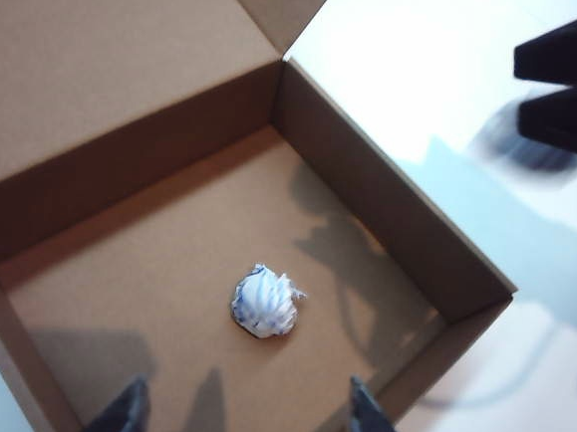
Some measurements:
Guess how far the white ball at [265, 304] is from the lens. Roughly 9.4 in from the viewpoint.
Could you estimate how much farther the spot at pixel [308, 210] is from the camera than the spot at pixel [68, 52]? Approximately 2.3 in.
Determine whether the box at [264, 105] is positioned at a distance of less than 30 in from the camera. Yep
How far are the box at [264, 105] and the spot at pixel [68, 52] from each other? Roughly 4.6 in.
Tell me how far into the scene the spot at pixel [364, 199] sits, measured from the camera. Roughly 11.3 in from the viewpoint.
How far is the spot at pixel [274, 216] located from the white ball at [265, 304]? Around 2.8 in, point to point.
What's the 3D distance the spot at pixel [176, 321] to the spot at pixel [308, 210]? Roughly 4.3 in in a straight line.
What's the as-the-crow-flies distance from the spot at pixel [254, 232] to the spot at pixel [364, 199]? Roughly 2.9 in in a straight line.
